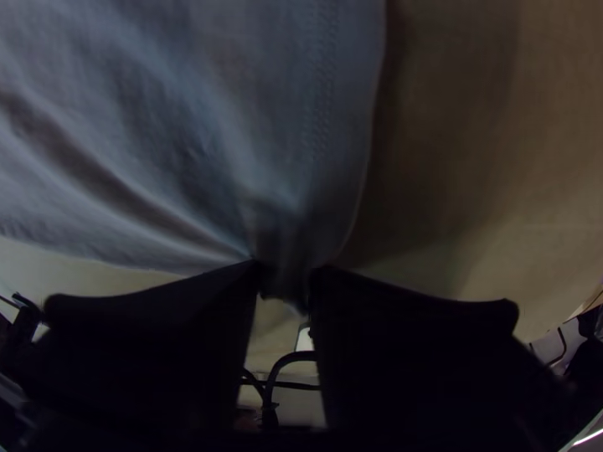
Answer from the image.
Give me the range from the camera to the spot at pixel (306, 228). (Unit: centimetres)
9.1 cm
From the camera, how far is the spot at pixel (167, 125), in centimetres?
7.1 cm
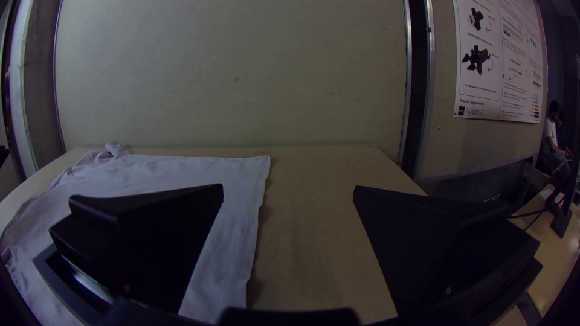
Give me the range from the camera to the spot at pixel (162, 185). (Unit: centimetres)
35.0 cm
From the camera, how far is the spot at pixel (252, 122), in centimetres?
56.4 cm
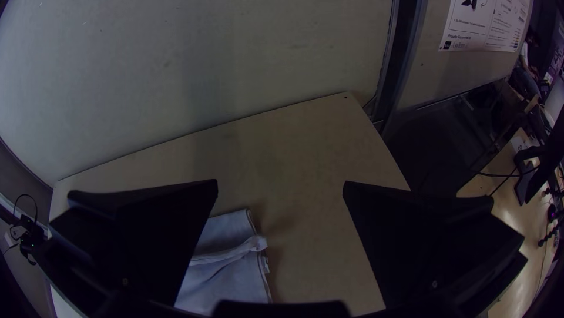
Give me the range from the camera to the spot at pixel (194, 229). (Unit: centimetres)
7.9 cm
From the camera, how far is the spot at pixel (335, 161), in centimetres?
37.6 cm
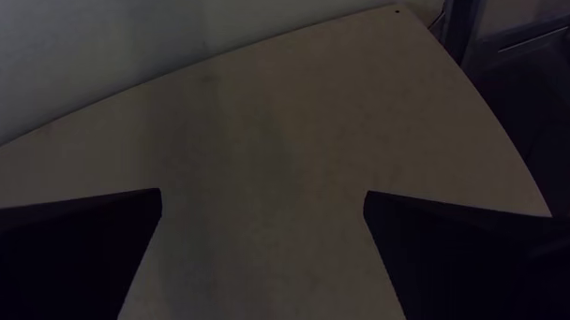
Give me the range from the camera to the spot at pixel (275, 244). (Unit: centimetres)
30.0 cm
From the camera, how far is the spot at pixel (223, 296), in centimetres?
28.2 cm
